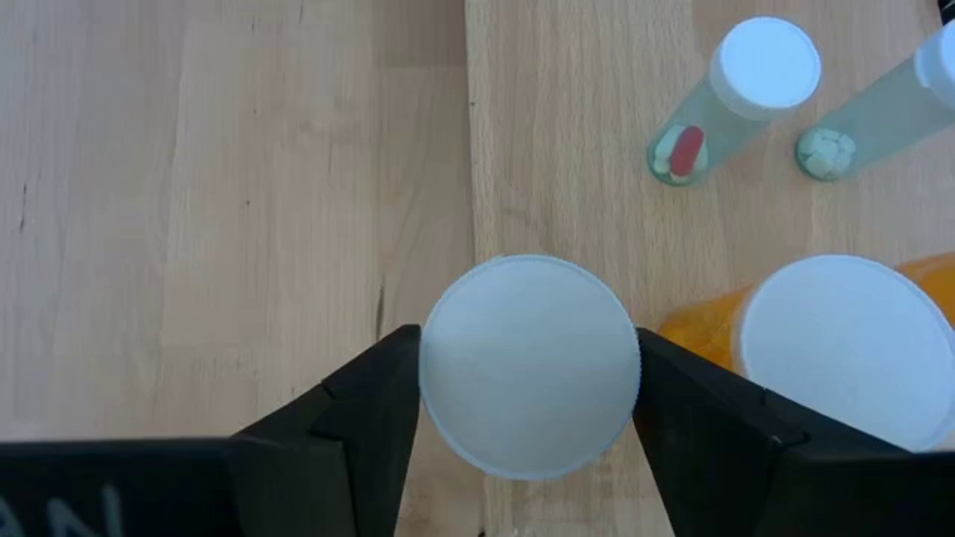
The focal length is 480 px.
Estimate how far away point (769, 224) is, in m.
0.182
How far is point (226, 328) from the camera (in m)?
0.214
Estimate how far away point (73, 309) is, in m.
0.215
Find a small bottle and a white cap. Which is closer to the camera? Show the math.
Small bottle: pixel (761, 81), depth ≈ 12.3 cm
White cap: pixel (528, 337), depth ≈ 9.7 cm
Depths: 9.7 < 12.3
Answer: white cap
